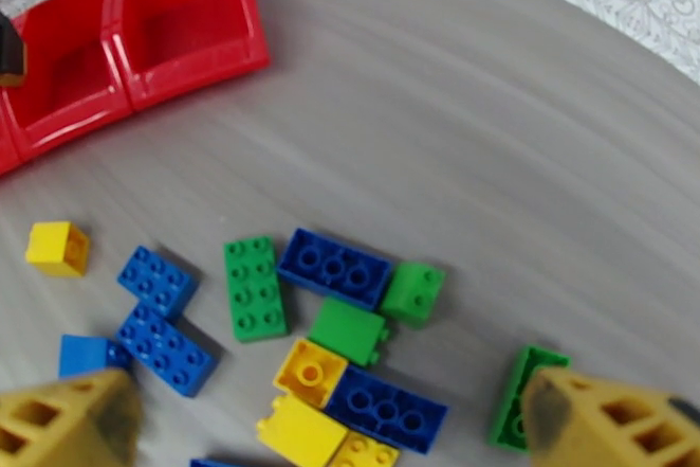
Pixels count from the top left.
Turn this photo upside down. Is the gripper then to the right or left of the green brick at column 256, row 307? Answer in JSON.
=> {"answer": "left"}
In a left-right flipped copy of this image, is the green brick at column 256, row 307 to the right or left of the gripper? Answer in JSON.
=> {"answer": "right"}
